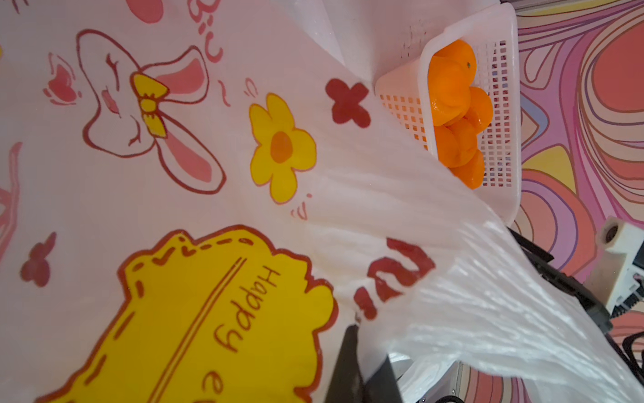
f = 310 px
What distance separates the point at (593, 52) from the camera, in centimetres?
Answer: Roughly 51.5 centimetres.
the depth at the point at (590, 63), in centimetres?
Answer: Roughly 52.1 centimetres.
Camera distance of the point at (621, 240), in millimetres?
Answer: Roughly 260 millimetres.
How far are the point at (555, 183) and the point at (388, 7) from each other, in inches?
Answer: Roughly 19.1 inches.
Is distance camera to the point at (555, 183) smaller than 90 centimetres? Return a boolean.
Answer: True
